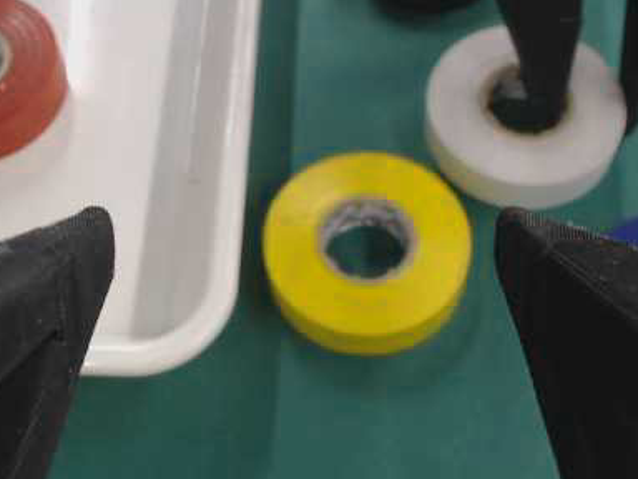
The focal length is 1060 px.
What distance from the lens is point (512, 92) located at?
417mm

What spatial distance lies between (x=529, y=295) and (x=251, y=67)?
0.851 ft

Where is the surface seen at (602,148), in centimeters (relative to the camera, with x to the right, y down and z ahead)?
(10.6, -3.4, 39.8)

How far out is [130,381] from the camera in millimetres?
376

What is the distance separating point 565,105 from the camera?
0.406 m

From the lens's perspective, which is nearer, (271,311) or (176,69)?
(271,311)

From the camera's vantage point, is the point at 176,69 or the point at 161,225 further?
the point at 176,69

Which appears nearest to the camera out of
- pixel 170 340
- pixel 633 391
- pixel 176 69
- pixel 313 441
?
pixel 633 391

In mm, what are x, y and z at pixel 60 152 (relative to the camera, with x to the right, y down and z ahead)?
(-104, -35, 422)

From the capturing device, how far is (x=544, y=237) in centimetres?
14.4

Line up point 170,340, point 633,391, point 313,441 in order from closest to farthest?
1. point 633,391
2. point 170,340
3. point 313,441

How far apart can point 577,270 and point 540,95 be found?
26.1 cm

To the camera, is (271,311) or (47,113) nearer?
(271,311)

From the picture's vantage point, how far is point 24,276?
0.125 meters

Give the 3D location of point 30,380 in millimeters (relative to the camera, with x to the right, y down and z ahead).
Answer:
(-38, 18, 138)

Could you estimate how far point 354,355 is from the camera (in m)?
0.380

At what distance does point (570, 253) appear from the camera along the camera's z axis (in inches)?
5.34

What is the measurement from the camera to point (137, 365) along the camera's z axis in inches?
13.11

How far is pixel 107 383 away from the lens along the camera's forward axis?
1.235ft

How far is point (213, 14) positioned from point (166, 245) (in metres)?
0.112

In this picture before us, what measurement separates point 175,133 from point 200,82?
27mm

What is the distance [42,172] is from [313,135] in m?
0.109

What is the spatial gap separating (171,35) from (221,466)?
19.0cm
